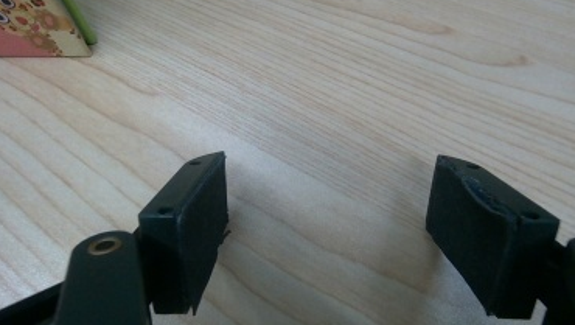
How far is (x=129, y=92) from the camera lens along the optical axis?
0.131 meters

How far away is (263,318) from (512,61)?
140 millimetres

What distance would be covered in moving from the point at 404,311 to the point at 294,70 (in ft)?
0.309

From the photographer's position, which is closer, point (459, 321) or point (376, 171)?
point (459, 321)

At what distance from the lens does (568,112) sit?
0.415 ft

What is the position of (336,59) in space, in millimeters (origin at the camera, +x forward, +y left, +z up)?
(139, -20, 42)

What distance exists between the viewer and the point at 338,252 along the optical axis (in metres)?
0.102

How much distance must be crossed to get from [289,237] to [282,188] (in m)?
0.016

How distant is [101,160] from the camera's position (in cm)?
11.7

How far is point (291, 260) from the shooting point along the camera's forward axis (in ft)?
0.332

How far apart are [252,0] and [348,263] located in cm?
12.4

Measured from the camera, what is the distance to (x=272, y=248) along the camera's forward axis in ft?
0.338

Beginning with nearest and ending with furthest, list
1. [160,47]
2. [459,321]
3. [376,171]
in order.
[459,321], [376,171], [160,47]

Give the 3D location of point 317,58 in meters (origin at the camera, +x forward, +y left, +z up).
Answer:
(0.139, -0.013, 0.043)

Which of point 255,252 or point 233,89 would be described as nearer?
point 255,252

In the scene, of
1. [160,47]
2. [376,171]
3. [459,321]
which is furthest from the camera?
[160,47]

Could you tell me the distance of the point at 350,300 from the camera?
9.6 cm

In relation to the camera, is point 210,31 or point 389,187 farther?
point 210,31

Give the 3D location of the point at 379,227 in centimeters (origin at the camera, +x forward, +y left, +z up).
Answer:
(10.6, -2.9, -2.1)

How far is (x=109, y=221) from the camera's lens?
0.351 ft

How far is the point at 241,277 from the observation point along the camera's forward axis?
0.099 m

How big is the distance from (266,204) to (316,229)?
18mm
